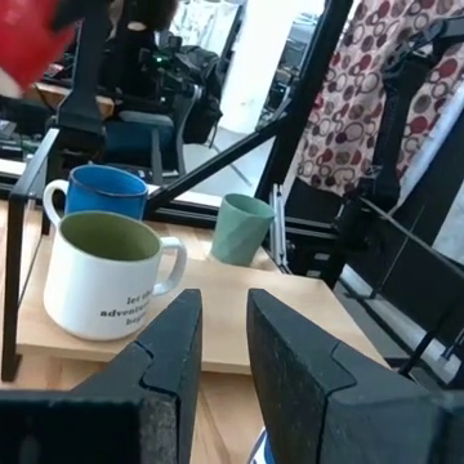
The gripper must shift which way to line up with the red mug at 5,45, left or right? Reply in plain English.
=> For alignment with the red mug at 5,45, the direction of travel is left.
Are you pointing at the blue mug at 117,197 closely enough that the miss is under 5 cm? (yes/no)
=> No.
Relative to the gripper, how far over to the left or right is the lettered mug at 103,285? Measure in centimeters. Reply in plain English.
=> The arm's lateral step to align the jaws with the lettered mug at 103,285 is 8.3 cm left.
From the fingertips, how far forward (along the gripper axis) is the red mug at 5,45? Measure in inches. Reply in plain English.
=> Counting only the direction the gripper points, the red mug at 5,45 is ahead of the jaw tips by 9.8 in.
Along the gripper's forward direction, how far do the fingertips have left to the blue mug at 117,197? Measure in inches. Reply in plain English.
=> The blue mug at 117,197 lies ahead of the gripper tips, along the gripper axis, by 12.5 in.
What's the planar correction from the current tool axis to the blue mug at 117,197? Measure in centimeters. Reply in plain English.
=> In the gripper's frame, pointing the fingers straight at the blue mug at 117,197 calls for a shift of 8.6 cm left and 5.4 cm down.
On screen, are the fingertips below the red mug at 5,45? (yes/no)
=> Yes.
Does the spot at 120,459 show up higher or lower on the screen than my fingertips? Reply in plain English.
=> In the photo, the spot at 120,459 appears lower than the fingertips.
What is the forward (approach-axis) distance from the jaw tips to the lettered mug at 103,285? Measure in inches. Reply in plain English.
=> The gripper's remaining advance to be level with the lettered mug at 103,285 is 8.5 in.
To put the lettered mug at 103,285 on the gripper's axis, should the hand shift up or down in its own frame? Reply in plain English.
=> In the gripper frame, the vertical direction toward the lettered mug at 103,285 is down.
